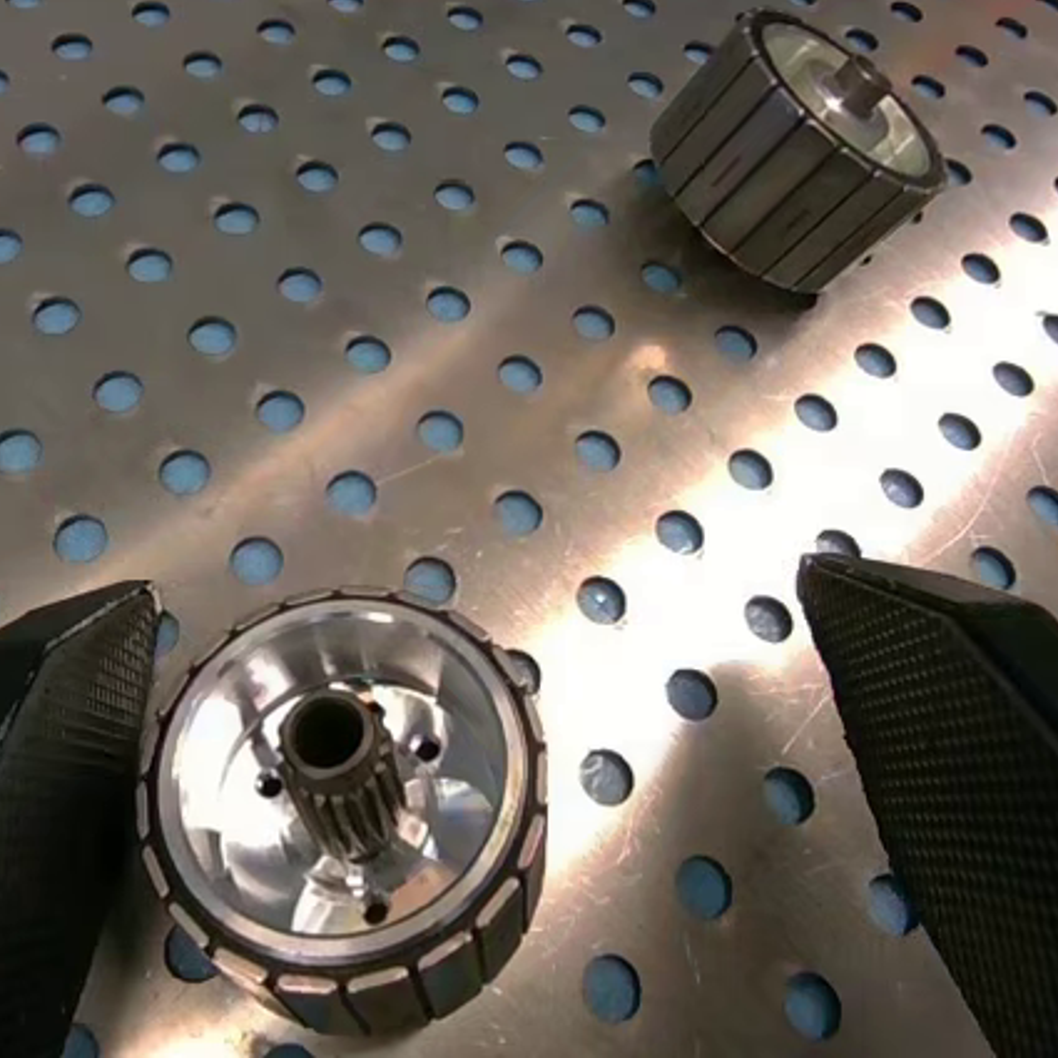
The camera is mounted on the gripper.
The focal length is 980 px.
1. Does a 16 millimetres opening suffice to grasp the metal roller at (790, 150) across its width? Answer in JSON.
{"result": false}
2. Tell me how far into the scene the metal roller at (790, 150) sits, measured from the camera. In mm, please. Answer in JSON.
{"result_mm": 133}
